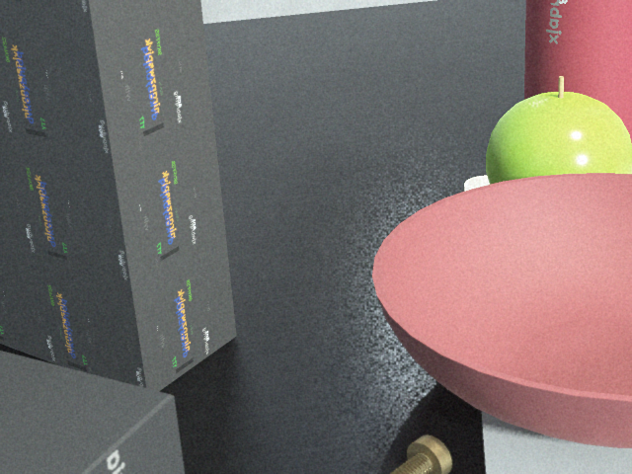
Q1. If I'm looking through this camera, how far away is pixel (224, 192)? Answer in cm. Return JSON.
A1. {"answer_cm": 62.5}

Q2. What is the direct line distance between pixel (544, 347) and pixel (181, 213)? Answer in cm. Return JSON.
A2. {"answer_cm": 15.4}

Q3. What is the distance between the camera and pixel (382, 219)? Answer in cm. Return JSON.
A3. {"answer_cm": 57.9}

Q4. dist pixel (222, 62) to pixel (154, 267)? Answer in cm. Return JSON.
A4. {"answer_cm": 46.0}

Q5. what depth is pixel (154, 267) at
Answer in cm. Return JSON.
A5. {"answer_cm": 42.5}

Q6. I'd like the distance from the camera to pixel (544, 347). Answer in cm. Return JSON.
A6. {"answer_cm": 44.7}

Q7. What distance separates pixel (181, 213) from the camera? Answer in cm. Return JSON.
A7. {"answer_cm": 43.1}

Q8. Report the depth value at pixel (606, 389). Answer in cm. Return JSON.
A8. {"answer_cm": 41.7}

